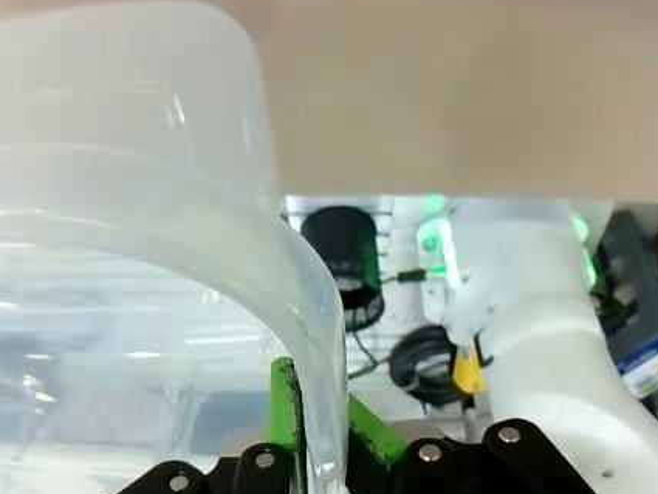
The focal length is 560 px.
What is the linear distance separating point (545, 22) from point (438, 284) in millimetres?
342

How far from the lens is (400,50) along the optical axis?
0.289m

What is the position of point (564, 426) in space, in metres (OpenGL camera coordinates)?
(0.173, -0.129, -0.371)

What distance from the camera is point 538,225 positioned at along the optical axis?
48.7cm

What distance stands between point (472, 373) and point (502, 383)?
0.233 metres

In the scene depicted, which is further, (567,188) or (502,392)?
(502,392)

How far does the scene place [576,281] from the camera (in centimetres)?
45.1

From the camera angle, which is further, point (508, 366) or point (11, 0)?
point (508, 366)

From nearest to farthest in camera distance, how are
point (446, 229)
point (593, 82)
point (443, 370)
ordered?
point (593, 82) < point (446, 229) < point (443, 370)

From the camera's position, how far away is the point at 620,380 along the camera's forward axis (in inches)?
15.28

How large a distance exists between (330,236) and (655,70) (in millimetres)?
342

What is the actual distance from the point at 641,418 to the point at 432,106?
0.270 metres

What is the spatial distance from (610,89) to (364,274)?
0.291 metres

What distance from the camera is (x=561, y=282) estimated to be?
1.463ft

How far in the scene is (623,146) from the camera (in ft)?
1.098

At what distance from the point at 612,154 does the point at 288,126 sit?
0.214 m

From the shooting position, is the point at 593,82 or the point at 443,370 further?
the point at 443,370

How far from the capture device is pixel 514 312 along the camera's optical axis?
0.439 meters

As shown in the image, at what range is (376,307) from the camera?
21.01 inches

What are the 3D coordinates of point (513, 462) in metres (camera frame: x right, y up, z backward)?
(0.037, -0.042, -0.101)

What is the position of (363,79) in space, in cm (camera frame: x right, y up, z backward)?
(1.9, 9.2, -30.2)

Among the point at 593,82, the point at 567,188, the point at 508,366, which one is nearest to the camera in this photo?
the point at 593,82

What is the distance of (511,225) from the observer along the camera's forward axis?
19.31 inches
